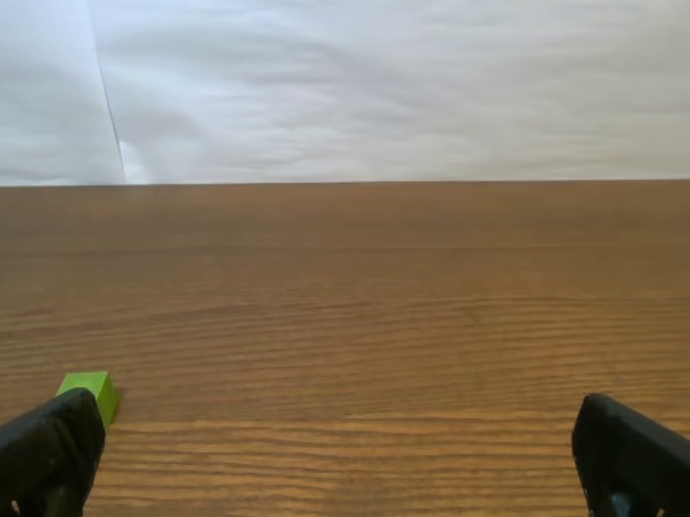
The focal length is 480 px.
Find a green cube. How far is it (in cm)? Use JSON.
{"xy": [90, 377], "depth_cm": 30.4}
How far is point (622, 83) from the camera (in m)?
0.57
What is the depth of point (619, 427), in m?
0.08
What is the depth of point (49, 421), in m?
0.09
